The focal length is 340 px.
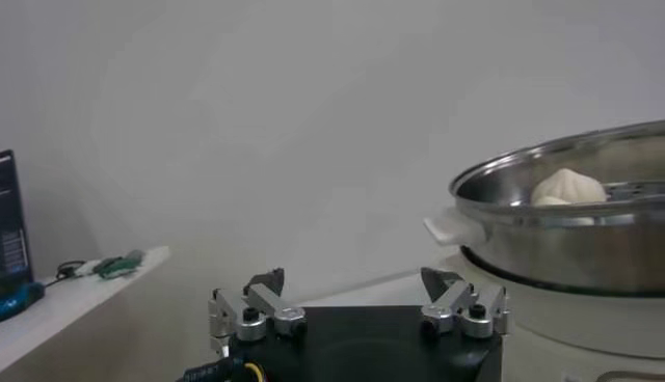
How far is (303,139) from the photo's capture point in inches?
26.11

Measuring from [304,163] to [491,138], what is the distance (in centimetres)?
35.9

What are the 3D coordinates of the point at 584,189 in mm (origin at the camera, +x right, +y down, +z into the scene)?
(285, -5, 388)

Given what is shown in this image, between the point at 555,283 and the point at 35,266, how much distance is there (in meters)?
0.96

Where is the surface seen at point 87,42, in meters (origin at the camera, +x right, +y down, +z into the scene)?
(-0.478, -0.293, 0.651)

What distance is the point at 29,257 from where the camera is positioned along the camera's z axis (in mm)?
616

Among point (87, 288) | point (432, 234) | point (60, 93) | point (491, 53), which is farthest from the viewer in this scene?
point (60, 93)

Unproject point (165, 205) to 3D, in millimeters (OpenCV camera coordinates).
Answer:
(-352, 22, 704)

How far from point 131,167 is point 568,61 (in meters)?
0.86

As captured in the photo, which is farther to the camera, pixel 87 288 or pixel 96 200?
pixel 96 200

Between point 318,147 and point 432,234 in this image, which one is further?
point 318,147

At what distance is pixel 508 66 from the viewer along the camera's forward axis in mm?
613

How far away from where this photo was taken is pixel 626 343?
25.8 cm

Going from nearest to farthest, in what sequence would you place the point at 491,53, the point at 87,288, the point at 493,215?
1. the point at 493,215
2. the point at 87,288
3. the point at 491,53

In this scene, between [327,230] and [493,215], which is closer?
[493,215]

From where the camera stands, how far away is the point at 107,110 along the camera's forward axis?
26.51 inches

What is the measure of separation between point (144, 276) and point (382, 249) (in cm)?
51.7

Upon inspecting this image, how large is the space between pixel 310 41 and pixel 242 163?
0.27 metres

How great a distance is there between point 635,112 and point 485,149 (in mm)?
266

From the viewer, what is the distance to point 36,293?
1.583 feet

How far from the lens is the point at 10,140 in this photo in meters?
0.69

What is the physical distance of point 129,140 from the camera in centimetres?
68.3

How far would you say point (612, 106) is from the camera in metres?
0.61
